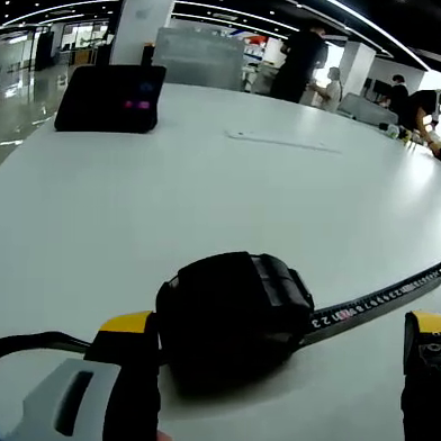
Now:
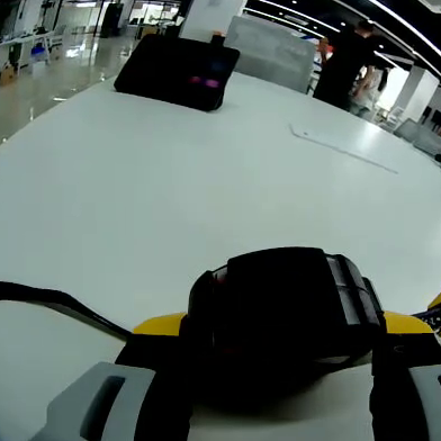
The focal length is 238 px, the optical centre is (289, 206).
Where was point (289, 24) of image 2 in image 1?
[219, 21]
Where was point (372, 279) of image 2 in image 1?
[327, 262]
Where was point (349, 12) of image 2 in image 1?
[277, 0]
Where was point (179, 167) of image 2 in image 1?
[128, 196]
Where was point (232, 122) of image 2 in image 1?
[171, 137]
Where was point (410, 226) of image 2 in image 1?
[359, 203]
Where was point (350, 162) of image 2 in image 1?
[291, 152]
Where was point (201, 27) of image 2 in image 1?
[132, 42]
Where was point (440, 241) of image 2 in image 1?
[393, 210]
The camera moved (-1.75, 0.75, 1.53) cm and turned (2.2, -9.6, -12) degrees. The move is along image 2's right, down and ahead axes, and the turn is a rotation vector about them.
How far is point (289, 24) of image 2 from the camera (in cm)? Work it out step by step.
Match in image 1: (219, 21)
Lens distortion: too large to triangulate
Depth ≈ 493.9 cm
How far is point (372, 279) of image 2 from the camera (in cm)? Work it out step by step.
Match in image 1: (327, 262)
Lens distortion: too large to triangulate
Depth ≈ 22.3 cm
